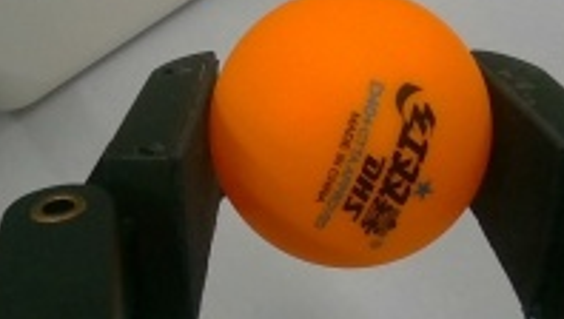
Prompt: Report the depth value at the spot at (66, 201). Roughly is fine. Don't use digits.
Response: Eight centimetres

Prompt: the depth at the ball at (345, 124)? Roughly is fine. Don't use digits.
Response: Eight centimetres

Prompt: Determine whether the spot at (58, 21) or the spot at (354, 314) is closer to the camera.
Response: The spot at (354, 314)

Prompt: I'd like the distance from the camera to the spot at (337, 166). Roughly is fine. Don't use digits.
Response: Eight centimetres

